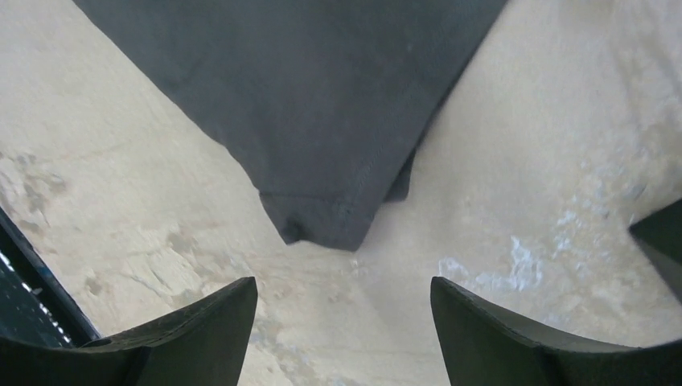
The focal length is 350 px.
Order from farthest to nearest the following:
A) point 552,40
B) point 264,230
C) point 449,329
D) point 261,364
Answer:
point 261,364 > point 264,230 > point 552,40 > point 449,329

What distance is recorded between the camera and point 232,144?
0.192 metres

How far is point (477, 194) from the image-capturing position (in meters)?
0.182

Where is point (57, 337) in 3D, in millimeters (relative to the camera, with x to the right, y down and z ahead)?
(-215, 104, 256)

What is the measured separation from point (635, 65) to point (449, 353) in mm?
151

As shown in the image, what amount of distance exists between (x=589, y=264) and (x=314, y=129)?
0.535ft

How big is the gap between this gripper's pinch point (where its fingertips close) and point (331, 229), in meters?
0.050

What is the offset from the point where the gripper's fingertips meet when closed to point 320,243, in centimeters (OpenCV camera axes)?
(-1.3, -1.0, 5.0)

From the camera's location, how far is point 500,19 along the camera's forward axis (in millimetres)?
157

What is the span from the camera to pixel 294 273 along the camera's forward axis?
212 mm

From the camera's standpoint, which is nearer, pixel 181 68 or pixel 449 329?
pixel 449 329

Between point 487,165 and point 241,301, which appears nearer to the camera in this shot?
point 241,301

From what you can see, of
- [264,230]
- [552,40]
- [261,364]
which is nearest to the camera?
[552,40]

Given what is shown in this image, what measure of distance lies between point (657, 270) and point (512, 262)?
0.071m

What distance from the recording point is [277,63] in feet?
0.578

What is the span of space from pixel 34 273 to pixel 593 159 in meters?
0.360

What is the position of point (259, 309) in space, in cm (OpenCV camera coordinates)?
(-5.7, 7.2, 22.5)

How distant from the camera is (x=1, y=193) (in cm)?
22.9

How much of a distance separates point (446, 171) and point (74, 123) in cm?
21.7

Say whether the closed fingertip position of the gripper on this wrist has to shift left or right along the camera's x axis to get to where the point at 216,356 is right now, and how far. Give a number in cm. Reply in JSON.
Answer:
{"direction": "left", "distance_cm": 3.5}

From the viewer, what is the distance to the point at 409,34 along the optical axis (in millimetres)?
163

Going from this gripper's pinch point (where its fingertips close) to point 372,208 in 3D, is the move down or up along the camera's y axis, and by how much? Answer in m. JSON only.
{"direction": "up", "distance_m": 0.030}

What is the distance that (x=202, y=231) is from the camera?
0.214m

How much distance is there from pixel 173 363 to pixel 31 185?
22.8 cm

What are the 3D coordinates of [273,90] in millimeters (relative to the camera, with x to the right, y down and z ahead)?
(-38, -55, 180)

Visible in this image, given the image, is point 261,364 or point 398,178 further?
point 261,364

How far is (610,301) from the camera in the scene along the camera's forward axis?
0.188 meters
